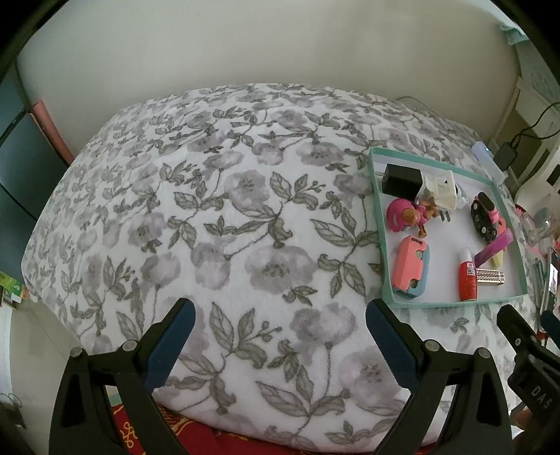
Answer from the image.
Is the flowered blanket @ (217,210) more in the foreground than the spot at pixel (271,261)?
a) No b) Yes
a
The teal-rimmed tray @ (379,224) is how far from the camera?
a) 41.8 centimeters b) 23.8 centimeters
b
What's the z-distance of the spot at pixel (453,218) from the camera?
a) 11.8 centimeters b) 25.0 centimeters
b
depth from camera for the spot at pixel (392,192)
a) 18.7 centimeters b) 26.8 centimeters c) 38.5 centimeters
b
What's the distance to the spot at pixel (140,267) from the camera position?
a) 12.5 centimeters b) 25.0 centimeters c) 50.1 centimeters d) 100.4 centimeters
b
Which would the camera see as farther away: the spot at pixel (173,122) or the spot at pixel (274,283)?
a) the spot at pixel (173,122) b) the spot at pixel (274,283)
a
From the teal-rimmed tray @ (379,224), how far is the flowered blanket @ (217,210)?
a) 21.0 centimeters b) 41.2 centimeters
a
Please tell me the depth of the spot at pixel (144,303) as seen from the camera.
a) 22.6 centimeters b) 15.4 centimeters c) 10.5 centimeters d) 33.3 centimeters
a
